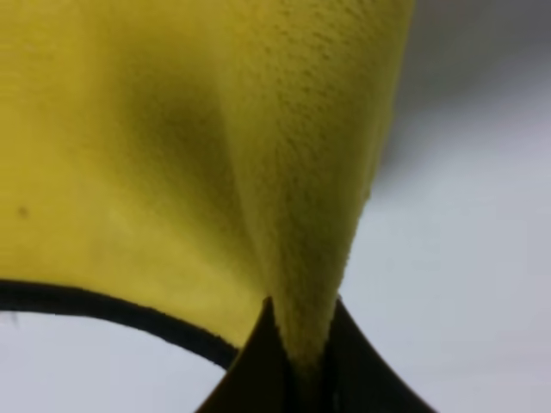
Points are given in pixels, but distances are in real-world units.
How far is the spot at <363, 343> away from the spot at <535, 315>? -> 5.1 inches
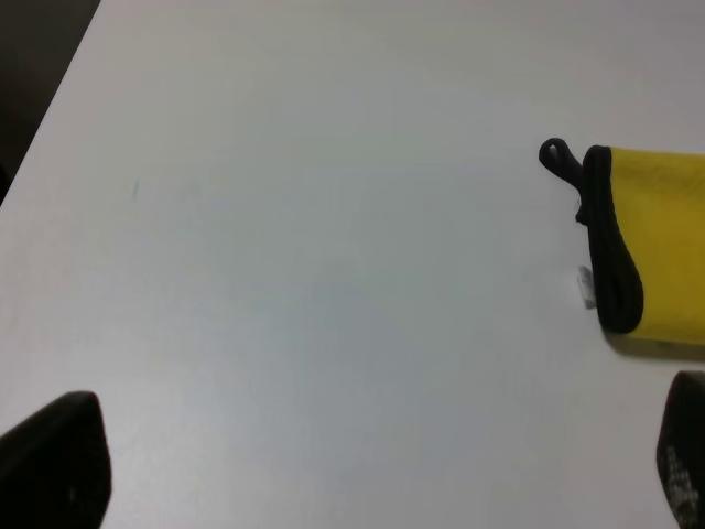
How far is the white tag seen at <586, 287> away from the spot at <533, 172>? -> 3.6 inches
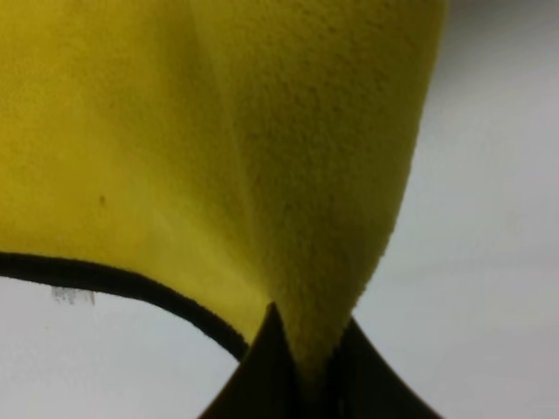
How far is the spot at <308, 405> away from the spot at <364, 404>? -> 0.9 inches
